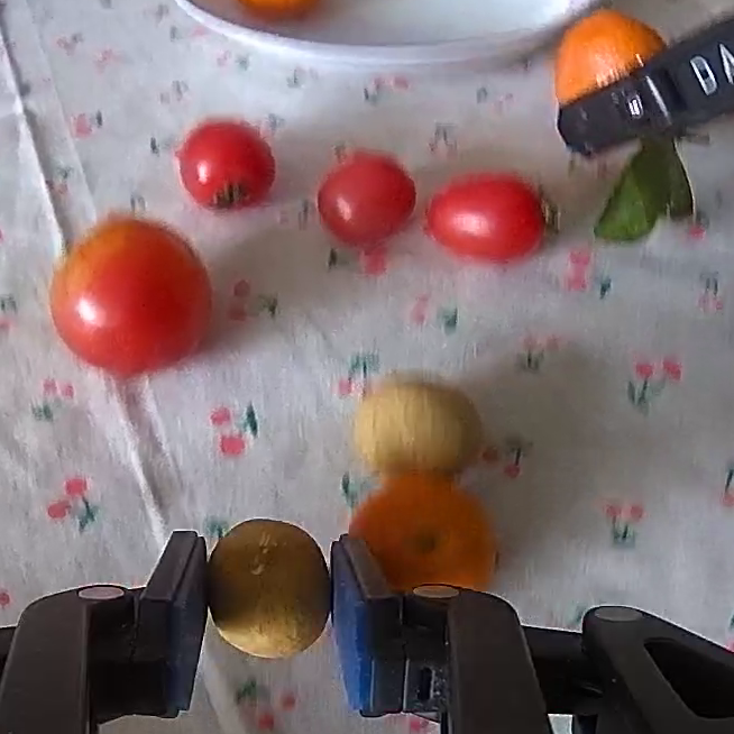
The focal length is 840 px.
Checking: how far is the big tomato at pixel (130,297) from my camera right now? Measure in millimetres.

207 millimetres.

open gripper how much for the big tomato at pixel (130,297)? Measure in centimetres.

4.1 centimetres.

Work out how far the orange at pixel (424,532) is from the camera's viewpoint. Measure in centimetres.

17.1 centimetres.

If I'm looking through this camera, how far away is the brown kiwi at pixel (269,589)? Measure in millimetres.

139 millimetres.

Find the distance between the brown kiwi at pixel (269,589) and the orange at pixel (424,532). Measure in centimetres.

4.5 centimetres.

